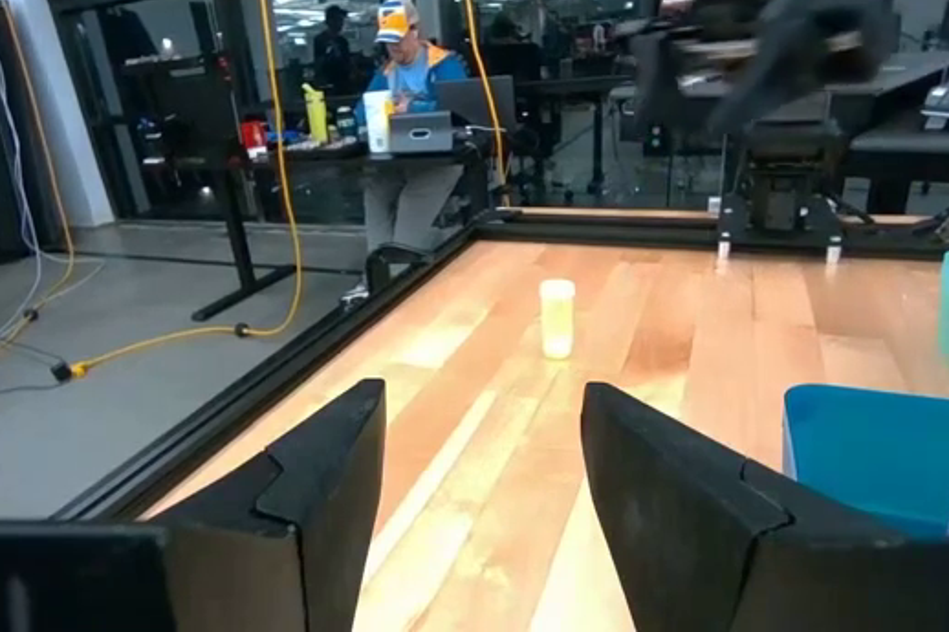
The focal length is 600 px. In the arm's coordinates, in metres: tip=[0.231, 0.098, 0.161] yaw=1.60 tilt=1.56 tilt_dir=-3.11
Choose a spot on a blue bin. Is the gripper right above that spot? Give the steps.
Blue bin: at (882, 447)
Going straight down, the gripper lands: below the image
Gap right in the image ≈ 0.206 m
Gap up in the image ≈ 0.155 m
Image right, in the arm's axes = (cos(yaw), sin(yaw)) = (cos(1.60), sin(1.60)) = (-0.029, 1.000)
Image up, in the arm's axes = (-sin(yaw), cos(yaw)) = (-1.000, -0.029)
Move = gap right × image right + gap up × image up = 0.206 × (-0.029, 1.000) + 0.155 × (-1.000, -0.029) = (-0.161, 0.202) m
Goal = tip + move = (0.231, 0.098) + (-0.161, 0.202) = (0.070, 0.300) m
Length of the move = √((-0.161)² + 0.202²) = 0.258 m
Lined up (within 0.02 m)? 0.258 ≥ 0.02, so no
